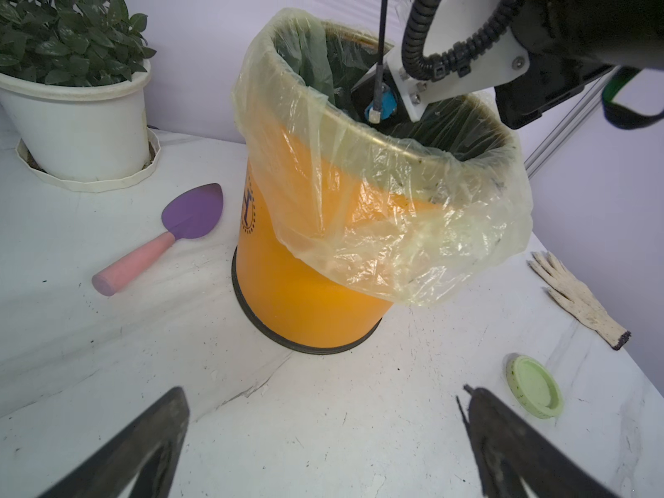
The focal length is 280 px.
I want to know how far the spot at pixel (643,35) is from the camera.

Its depth is about 8.4 centimeters.

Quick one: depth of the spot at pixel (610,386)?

Roughly 47.8 centimeters.

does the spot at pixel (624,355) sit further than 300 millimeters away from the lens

Yes

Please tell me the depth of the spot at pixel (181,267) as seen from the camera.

Roughly 35.9 centimeters from the viewpoint.

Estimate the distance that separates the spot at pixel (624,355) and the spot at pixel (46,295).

roughly 91.4 centimeters

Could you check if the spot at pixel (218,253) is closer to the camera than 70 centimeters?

Yes

